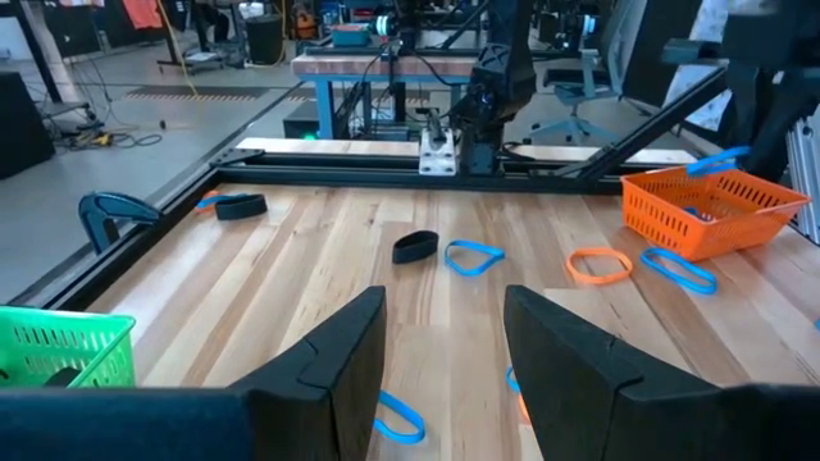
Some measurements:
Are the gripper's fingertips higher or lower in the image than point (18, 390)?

Higher

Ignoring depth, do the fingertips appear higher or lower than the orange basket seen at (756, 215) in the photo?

Lower

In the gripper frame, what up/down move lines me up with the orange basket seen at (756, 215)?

6.6 centimeters down

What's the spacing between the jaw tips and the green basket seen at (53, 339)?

31.3 centimeters

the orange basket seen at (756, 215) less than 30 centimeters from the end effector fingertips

No

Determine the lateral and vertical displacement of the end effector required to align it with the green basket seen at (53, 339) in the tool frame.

25.7 centimeters left / 10.9 centimeters down

